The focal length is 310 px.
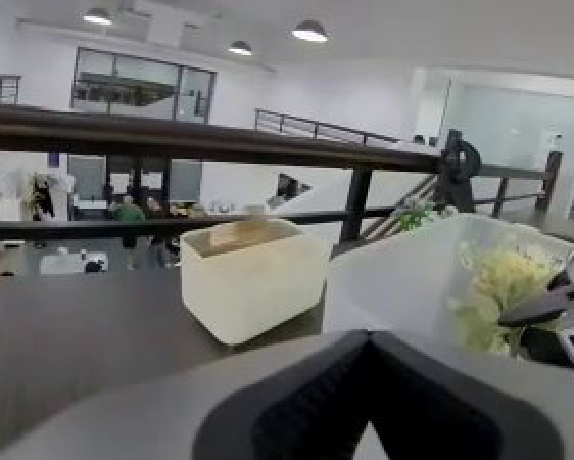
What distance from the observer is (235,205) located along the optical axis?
7796mm

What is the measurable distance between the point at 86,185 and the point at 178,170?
7.345 ft

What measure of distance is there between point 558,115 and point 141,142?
534.6 cm

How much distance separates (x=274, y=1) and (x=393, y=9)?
2301 millimetres

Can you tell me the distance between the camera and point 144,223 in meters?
0.682

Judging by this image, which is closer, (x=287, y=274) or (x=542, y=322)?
(x=542, y=322)

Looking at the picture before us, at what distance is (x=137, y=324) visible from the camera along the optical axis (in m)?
0.448

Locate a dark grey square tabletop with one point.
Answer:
[50, 338]

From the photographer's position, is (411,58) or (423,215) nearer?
(423,215)

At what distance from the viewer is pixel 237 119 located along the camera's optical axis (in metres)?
6.636

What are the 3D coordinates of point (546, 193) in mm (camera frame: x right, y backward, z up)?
(2688, -2501, 298)

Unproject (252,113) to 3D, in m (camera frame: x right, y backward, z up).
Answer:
(-0.835, -6.611, 2.552)

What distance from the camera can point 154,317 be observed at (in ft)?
1.528

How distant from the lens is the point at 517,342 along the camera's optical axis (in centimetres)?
22.2

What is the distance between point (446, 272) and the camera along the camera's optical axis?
0.422 metres

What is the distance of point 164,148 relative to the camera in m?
0.613

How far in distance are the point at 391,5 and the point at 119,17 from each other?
5171mm

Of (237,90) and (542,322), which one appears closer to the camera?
(542,322)
